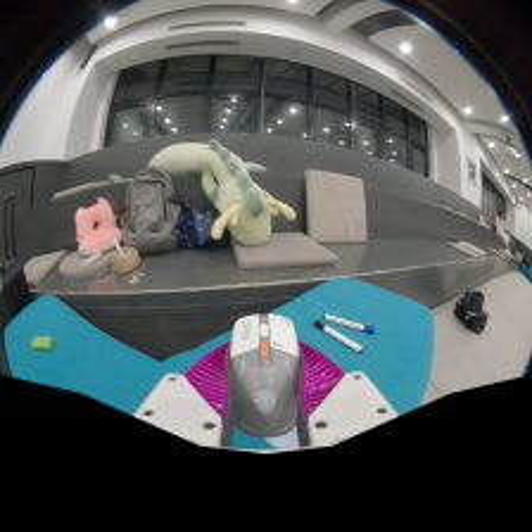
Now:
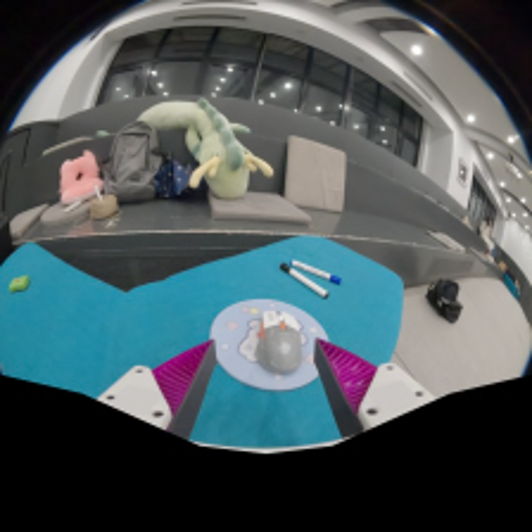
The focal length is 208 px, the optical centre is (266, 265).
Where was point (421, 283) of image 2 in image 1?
[448, 299]
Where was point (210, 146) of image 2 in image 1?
[228, 192]
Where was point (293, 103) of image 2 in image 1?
[301, 128]
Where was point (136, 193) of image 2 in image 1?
[158, 244]
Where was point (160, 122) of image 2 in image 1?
[173, 167]
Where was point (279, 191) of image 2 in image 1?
[302, 229]
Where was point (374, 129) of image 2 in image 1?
[382, 143]
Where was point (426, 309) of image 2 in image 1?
[454, 326]
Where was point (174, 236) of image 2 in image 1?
[202, 293]
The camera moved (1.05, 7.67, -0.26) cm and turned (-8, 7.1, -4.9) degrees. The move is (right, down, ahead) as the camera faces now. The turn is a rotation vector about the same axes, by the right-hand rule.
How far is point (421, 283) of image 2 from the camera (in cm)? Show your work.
In image 1: (448, 299)
Lens distortion: too large to triangulate
Estimated depth: about 147.8 cm
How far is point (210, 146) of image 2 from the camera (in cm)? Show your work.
In image 1: (228, 192)
Lens distortion: too large to triangulate
Estimated depth: about 81.6 cm
